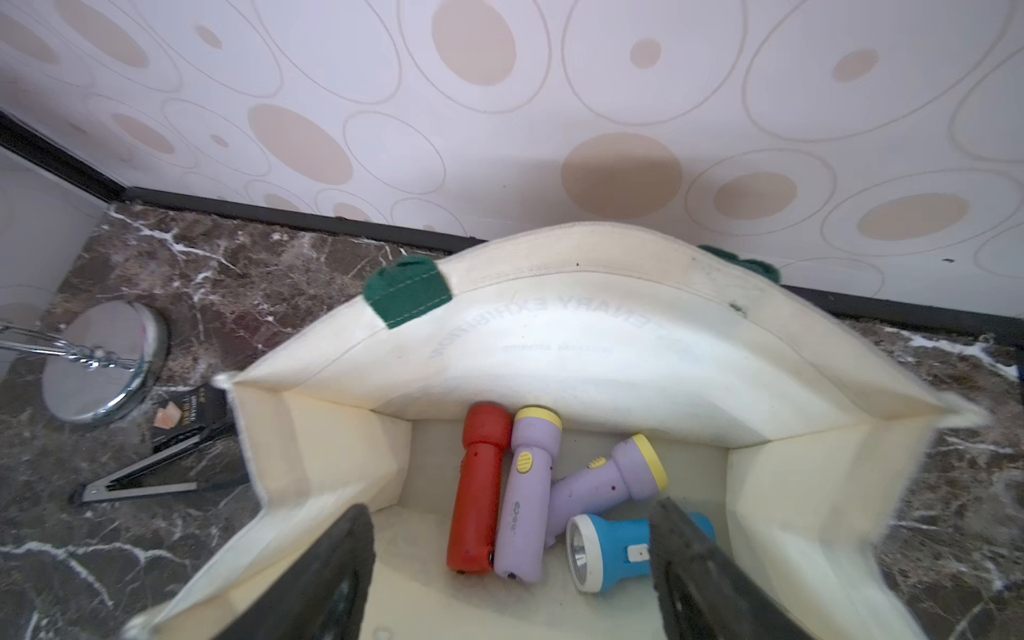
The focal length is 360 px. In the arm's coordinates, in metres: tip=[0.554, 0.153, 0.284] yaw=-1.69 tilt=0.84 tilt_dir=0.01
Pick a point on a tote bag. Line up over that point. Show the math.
Tote bag: pixel (552, 344)
Going straight down, the gripper lands at: (547, 485)
Error right in the image ≈ 0.008 m
Error up in the image ≈ 0.090 m
Image right, in the arm's axes = (cos(yaw), sin(yaw)) = (cos(-1.69), sin(-1.69)) = (-0.119, -0.993)
Image up, in the arm's axes = (-sin(yaw), cos(yaw)) = (0.993, -0.119)
Move = error right · image right + error up · image up = 0.008 · (-0.119, -0.993) + 0.090 · (0.993, -0.119) = (0.088, -0.019) m
New position = tip + move = (0.554, 0.153) + (0.088, -0.019) = (0.642, 0.134) m
Distance to move = √(0.088² + (-0.019)²) = 0.090 m
Lined up to begin with (within 0.02 m)? 0.090 ≥ 0.02, so no
